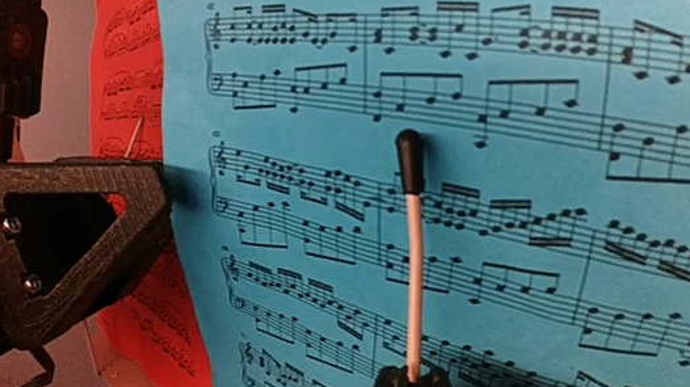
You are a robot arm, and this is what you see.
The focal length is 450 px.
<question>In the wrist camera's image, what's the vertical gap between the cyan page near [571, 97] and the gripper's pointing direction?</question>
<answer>6.3 centimeters up</answer>
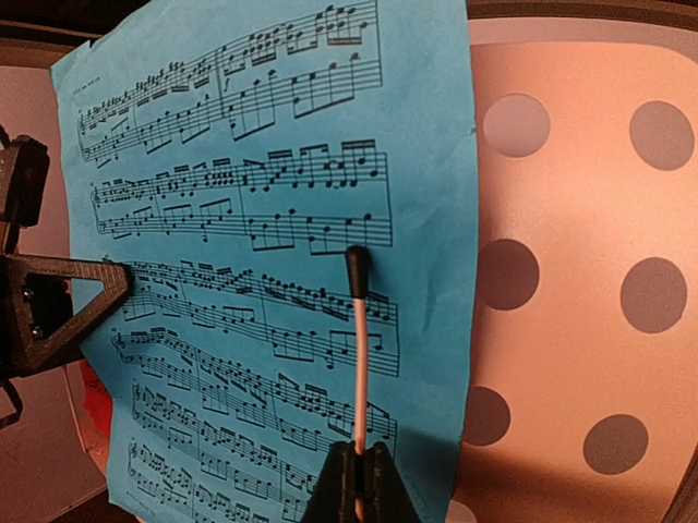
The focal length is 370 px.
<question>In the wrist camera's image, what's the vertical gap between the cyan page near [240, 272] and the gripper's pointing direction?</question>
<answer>3.1 centimeters up</answer>
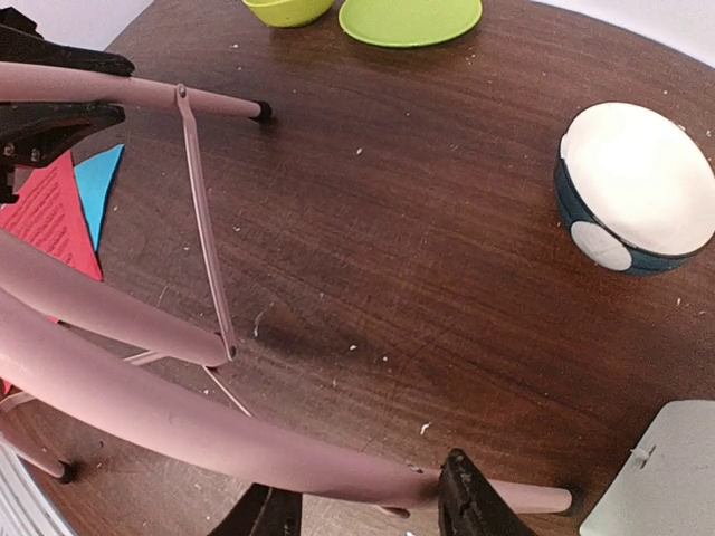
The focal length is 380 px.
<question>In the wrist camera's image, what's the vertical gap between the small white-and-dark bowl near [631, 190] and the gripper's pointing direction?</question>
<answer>4.9 centimeters up</answer>
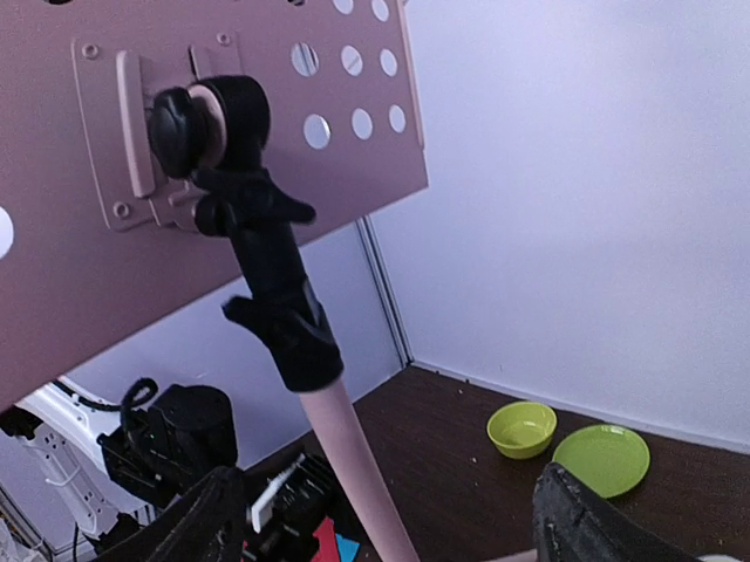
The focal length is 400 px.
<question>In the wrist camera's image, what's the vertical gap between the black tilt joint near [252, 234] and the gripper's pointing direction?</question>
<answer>4.8 centimeters up</answer>
